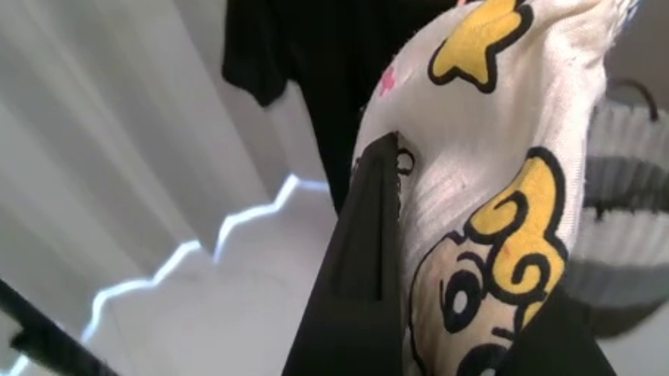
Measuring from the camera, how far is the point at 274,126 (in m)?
1.438

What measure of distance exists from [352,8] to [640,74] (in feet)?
4.680

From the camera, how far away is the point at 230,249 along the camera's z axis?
1522mm

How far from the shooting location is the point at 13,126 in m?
1.034

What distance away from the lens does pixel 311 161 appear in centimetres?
158.2

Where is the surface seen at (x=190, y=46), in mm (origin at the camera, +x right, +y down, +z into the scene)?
(-329, -330, 1134)

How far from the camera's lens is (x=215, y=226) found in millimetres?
1518

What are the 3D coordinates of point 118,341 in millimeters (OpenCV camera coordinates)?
(-584, 418, 1389)

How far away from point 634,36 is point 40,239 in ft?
6.104

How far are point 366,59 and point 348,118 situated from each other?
0.118 meters

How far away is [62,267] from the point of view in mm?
1297

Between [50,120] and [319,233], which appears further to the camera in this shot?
[319,233]

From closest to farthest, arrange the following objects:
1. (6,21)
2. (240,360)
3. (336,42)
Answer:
(336,42), (6,21), (240,360)

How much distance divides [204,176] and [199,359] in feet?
1.594

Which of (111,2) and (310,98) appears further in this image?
(111,2)

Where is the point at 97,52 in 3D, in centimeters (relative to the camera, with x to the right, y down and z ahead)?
(-48.8, -28.3, 103.1)

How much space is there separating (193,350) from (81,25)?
836mm

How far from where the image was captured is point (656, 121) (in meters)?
0.977

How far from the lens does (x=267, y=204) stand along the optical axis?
159.3 centimetres

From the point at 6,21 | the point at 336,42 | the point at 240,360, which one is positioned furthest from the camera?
the point at 240,360

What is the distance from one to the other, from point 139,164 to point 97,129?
14.3 cm

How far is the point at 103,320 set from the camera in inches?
56.60

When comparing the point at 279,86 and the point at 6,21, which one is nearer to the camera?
the point at 279,86
